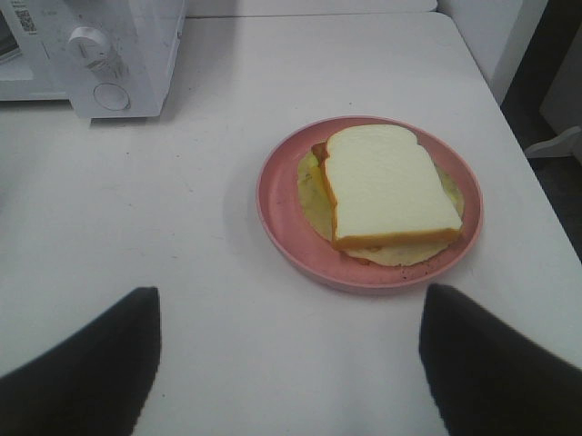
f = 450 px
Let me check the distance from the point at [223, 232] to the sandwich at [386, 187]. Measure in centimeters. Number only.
15.9
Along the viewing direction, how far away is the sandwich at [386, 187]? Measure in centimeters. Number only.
40.0
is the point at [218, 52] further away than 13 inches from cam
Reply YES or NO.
YES
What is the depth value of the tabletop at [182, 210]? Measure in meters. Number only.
0.452
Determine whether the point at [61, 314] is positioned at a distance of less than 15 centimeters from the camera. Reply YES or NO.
NO
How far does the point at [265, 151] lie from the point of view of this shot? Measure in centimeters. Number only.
50.5
